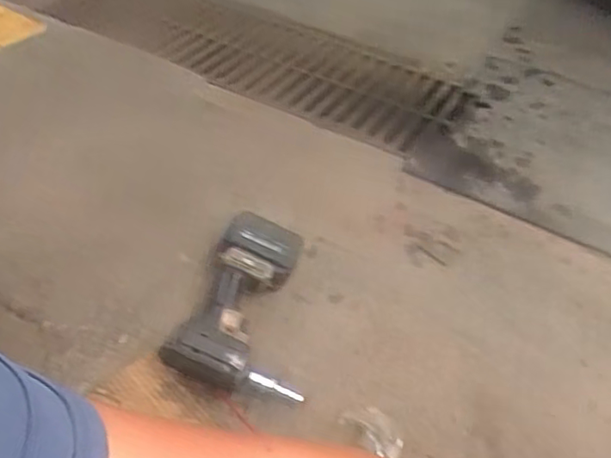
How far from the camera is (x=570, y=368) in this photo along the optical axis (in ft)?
2.859

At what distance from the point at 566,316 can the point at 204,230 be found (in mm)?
621

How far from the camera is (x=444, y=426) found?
82.5 cm

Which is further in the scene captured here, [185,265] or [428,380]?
[185,265]

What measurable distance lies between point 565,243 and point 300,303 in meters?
0.515

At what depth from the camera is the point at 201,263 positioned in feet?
3.123

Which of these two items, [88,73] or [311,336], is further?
[88,73]

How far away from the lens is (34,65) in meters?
1.571

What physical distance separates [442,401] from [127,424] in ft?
2.047

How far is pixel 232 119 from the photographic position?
134.1 cm

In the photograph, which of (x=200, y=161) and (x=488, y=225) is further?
(x=200, y=161)

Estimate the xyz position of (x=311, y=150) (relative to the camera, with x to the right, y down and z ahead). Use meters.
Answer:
(0.015, -0.178, 1.321)

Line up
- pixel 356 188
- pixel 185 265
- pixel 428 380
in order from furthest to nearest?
1. pixel 356 188
2. pixel 185 265
3. pixel 428 380

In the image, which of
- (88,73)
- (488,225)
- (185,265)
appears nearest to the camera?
(185,265)

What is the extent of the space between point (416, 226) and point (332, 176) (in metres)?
0.241

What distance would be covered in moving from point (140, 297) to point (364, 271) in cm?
37.3

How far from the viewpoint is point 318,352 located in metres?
0.897

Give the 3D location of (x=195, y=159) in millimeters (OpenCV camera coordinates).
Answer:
(-233, -147, 1244)

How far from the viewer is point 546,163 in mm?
1251

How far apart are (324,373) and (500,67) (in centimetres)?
102.0

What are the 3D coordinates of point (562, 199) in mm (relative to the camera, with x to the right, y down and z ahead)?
(514, -59, 1170)

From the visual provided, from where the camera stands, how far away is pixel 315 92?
5.418ft

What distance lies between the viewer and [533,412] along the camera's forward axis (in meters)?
0.823
